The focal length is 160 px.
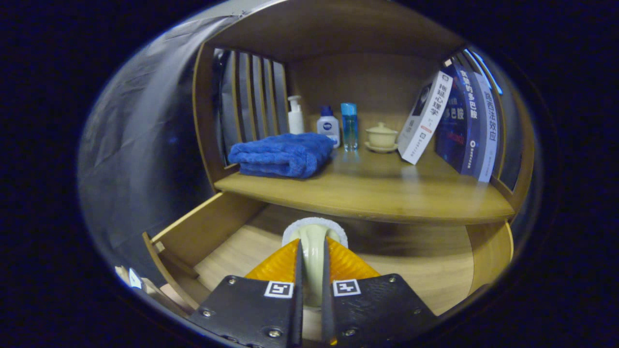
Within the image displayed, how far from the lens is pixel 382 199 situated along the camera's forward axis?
17.5 centimetres

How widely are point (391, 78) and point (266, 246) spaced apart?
0.577m

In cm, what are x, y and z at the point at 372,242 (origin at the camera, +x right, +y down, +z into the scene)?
(10.4, 12.7, 24.8)

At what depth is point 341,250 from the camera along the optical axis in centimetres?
11.7

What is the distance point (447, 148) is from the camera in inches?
10.49

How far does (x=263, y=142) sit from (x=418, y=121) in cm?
30.9

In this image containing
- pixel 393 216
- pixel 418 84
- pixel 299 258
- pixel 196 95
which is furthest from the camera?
pixel 418 84

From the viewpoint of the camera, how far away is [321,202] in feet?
0.599

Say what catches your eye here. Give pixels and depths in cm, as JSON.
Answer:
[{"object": "blue towel", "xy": [283, 154], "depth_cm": 23.2}, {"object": "countertop", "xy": [367, 191], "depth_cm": 19.8}, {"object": "pale brush", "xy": [314, 241], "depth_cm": 13.5}, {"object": "open drawer", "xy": [227, 241], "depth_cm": 27.3}]

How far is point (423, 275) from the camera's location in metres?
0.149

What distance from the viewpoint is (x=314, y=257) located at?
11.7 cm

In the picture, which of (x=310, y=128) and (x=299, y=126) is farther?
(x=310, y=128)

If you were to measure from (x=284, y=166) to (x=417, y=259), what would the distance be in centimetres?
28.3

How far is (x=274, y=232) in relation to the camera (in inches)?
11.79

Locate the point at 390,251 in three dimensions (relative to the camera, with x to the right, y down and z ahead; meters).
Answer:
(0.128, 0.136, 0.219)

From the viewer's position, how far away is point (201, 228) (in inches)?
8.92

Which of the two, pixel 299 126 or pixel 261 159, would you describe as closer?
pixel 261 159

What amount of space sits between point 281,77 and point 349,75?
8.61 inches
